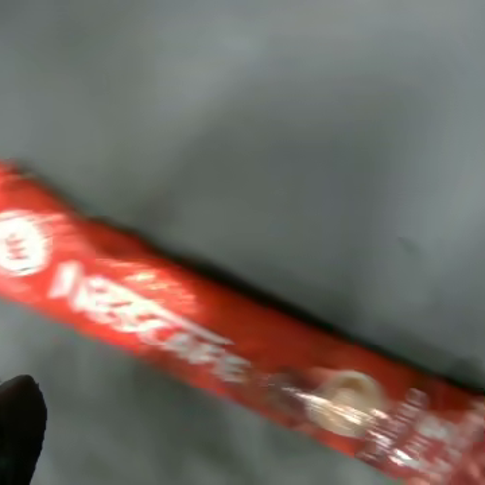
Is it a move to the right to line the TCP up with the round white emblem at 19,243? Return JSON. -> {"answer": false}
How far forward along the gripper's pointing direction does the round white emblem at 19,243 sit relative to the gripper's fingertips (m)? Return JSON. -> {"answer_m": 0.019}
